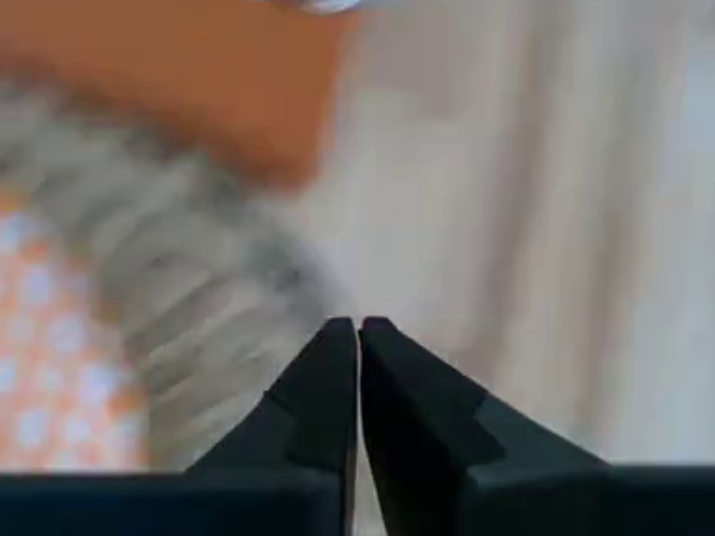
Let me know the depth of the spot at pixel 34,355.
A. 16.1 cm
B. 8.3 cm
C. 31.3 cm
A
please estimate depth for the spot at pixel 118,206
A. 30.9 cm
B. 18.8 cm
B
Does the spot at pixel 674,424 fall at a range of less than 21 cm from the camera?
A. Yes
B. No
B
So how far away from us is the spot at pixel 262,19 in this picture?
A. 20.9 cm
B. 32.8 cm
A
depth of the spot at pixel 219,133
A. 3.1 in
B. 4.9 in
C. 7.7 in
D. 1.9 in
C
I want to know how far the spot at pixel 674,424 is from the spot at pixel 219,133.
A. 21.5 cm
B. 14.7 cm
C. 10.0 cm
A
